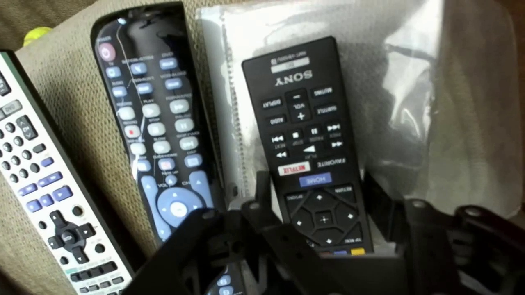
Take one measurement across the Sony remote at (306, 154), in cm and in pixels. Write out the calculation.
Physical size ≈ 4.5 cm
Opposite edges: (267, 163), (355, 144)
Apparent size = sqrt((355 - 267)^2 + (163 - 144)^2) = 90 px
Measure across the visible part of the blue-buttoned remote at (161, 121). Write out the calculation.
Physical size ≈ 4.6 cm
Opposite edges: (119, 131), (204, 113)
Apparent size = sqrt((204 - 119)^2 + (131 - 113)^2) = 87 px
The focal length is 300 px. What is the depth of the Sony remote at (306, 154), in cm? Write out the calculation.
Distance = focal length * physical size / apparent size = 300 * 4.5 / 90 = 15.0 cm
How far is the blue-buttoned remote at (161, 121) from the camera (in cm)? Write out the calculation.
Distance = focal length * physical size / apparent size = 300 * 4.6 / 87 = 15.9 cm
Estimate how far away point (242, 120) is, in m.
0.17
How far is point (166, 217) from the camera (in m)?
0.17
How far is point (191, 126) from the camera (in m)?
0.15
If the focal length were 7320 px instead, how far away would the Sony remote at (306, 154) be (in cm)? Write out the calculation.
Distance = focal length * physical size / apparent size = 7320 * 4.5 / 90 = 366.0 cm
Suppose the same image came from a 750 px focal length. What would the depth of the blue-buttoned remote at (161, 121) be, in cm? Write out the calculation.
Distance = focal length * physical size / apparent size = 750 * 4.6 / 87 = 39.7 cm
